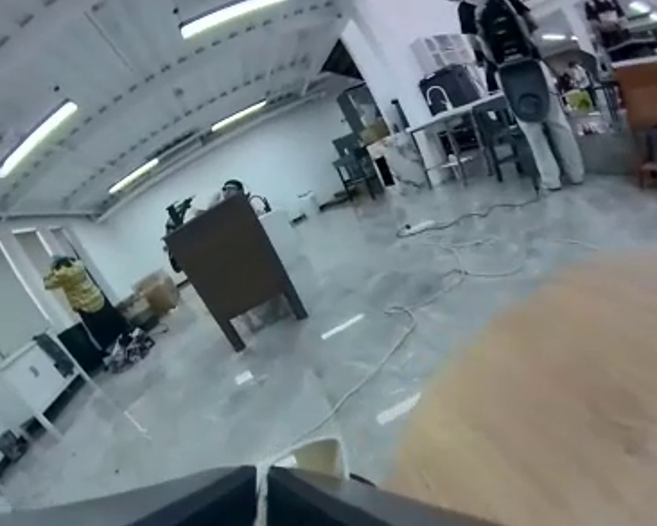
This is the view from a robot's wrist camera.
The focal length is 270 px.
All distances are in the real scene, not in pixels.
The estimated distance from the point at (275,286) to the point at (499,341) is 1.25 metres.
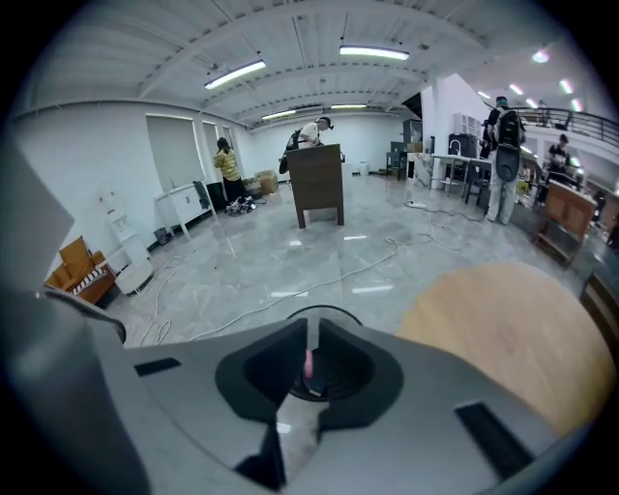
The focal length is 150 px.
The estimated distance from the point at (260,124) to the point at (192,169) is 3.49 metres.
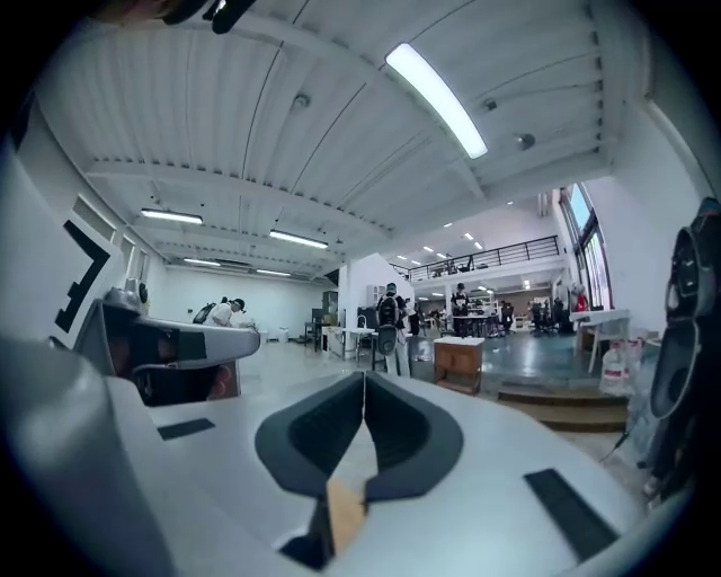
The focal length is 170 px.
The estimated distance from the point at (295,162) to the point at (480,388) is 3.80 metres.
